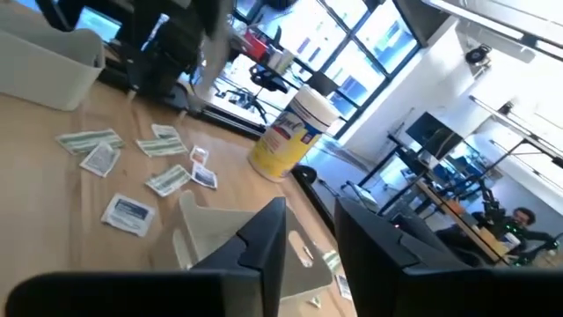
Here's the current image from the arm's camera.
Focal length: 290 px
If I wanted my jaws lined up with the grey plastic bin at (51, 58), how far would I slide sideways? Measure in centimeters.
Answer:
left 29.8
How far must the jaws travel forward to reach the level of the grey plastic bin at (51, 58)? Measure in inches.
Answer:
10.6
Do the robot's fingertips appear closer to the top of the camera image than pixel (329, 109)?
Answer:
no
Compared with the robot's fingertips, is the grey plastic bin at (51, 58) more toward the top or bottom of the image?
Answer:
top
